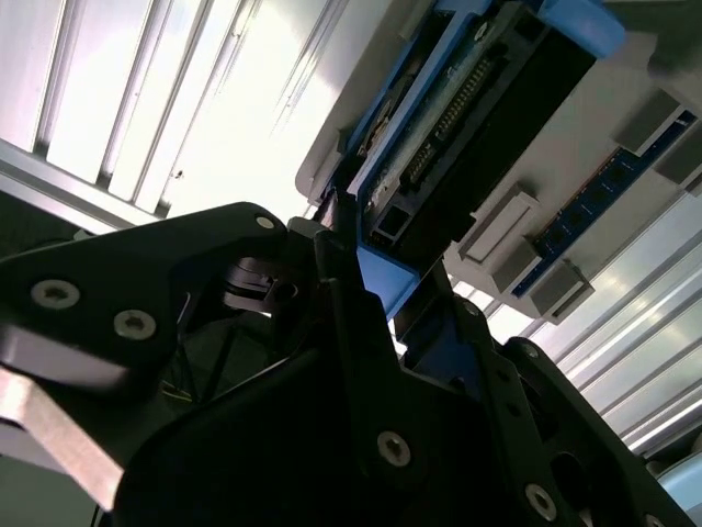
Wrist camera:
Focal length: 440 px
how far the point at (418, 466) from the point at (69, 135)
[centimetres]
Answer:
29.3 cm.
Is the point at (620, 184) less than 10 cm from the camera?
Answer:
No.
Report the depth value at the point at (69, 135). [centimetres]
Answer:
26.7 cm.
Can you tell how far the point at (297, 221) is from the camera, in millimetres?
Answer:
130 mm.
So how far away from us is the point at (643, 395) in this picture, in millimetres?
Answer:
372 mm.
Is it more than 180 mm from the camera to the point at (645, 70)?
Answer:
Yes.
